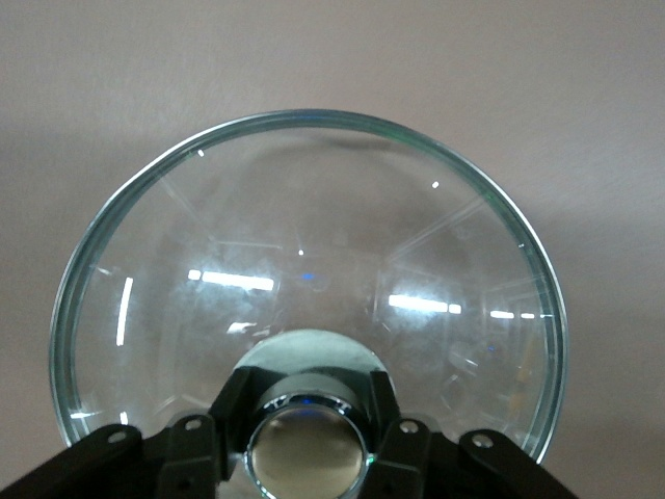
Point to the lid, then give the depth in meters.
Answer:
(312,261), 0.225 meters

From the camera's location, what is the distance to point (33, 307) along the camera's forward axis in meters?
0.247

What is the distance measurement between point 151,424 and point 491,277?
207 millimetres

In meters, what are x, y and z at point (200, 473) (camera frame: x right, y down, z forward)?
(-0.030, 0.048, 0.087)

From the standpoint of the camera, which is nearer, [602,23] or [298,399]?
[298,399]

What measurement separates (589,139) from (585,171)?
0.67 inches

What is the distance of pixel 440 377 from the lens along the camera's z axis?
0.228 metres

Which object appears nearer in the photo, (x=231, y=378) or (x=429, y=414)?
(x=231, y=378)

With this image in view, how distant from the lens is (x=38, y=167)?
23.1cm

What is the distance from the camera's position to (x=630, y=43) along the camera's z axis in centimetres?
21.1

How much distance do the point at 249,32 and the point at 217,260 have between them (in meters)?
0.124

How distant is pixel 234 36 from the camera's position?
0.215m

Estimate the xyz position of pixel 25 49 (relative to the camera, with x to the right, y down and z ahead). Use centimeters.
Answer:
(-17.0, -11.2, 21.9)

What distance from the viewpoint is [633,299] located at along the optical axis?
0.777 feet

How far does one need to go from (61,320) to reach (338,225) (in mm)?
139

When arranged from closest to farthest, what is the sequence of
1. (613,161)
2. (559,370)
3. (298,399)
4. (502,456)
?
(502,456) < (298,399) < (559,370) < (613,161)

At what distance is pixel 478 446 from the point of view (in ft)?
0.348

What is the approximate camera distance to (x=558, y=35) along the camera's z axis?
0.693ft
